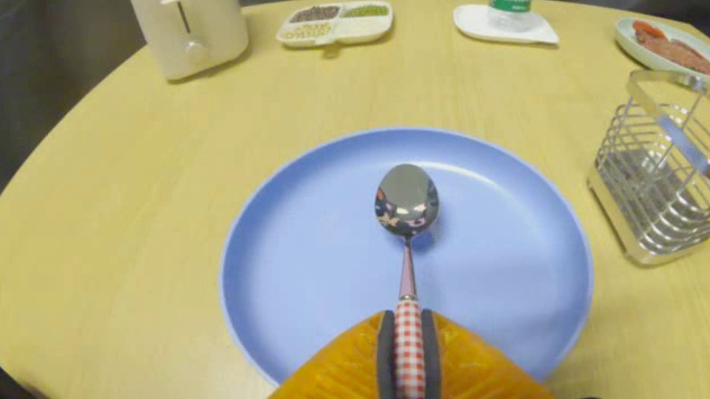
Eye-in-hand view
Question: Give the depth of the blue plate located at 517,269 relative to the camera. Measure in cm. Number only.
Answer: 19.6

Question: Estimate depth: the spoon located at 406,224. Measure in cm. Number only.
Answer: 19.9

Question: Find the distance between the spot at pixel 559,239 and the camera. Measure in cm. Number only.
Answer: 19.6

Question: Going by depth from the camera, is the spot at pixel 578,29 the nearer one relative to the spot at pixel 500,251? Yes or no?
Answer: no

Question: Estimate the distance between the camera and the spot at pixel 430,212. Measure in cm. Number only.
Answer: 20.1

Question: If you stretched a string from the spoon located at 406,224 straight to the blue plate located at 517,269, how long would it be? Measure in cm. Number only.
Answer: 7.3

Question: I want to know how far the spot at pixel 611,83 is from the camera. Measure in cm. Number only.
Answer: 33.2

Question: What's the z-distance of the spot at pixel 326,270 from the camera? Measure in cm. Number only.
Answer: 21.4

